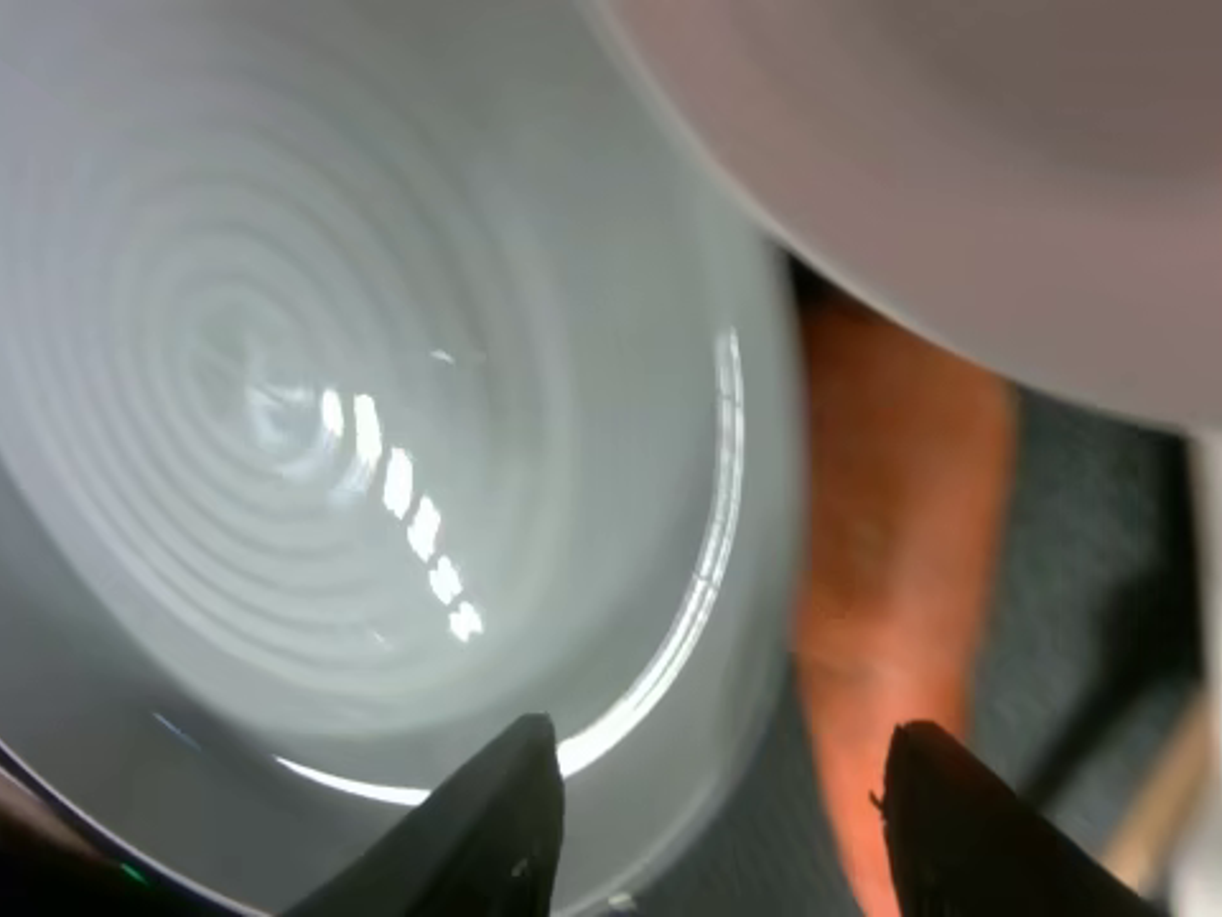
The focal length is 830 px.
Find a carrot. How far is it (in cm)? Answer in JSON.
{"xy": [915, 416], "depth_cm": 10.2}
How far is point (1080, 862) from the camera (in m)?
0.062
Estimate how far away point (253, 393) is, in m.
0.150
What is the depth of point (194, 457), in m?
0.160
